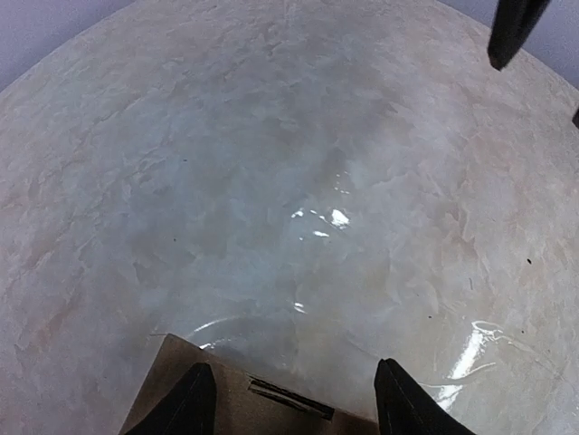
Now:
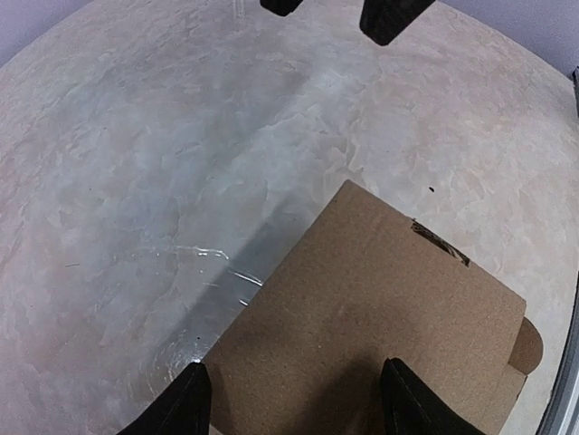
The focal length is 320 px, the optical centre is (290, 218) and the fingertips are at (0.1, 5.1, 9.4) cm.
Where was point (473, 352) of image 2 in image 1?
out of view
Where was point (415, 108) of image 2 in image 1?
[511, 169]
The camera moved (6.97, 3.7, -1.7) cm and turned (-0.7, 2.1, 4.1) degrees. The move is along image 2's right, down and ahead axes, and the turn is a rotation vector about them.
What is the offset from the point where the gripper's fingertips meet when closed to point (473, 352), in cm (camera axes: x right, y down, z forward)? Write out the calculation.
In image 1: out of view, so can't triangulate
Estimated depth ≈ 10.0 cm
Right of the camera ≈ 6.9 cm
Down from the camera ≈ 5.0 cm
From the fingertips = (right, down, depth) - fingertips = (6.9, 5.0, 10.0) - (0.1, 5.1, 9.4) = (6.8, -0.1, 0.6) cm
Would closing now pinch that exact spot? no
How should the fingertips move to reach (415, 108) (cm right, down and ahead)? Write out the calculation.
In image 1: (511, 169)
Lens distortion: too large to triangulate
Estimated depth ≈ 24.9 cm
Right of the camera ≈ 10.7 cm
Down from the camera ≈ -9.4 cm
From the fingertips = (right, down, depth) - fingertips = (10.7, -9.4, 24.9) - (0.1, 5.1, 9.4) = (10.6, -14.5, 15.5) cm
Would closing now pinch that exact spot? no
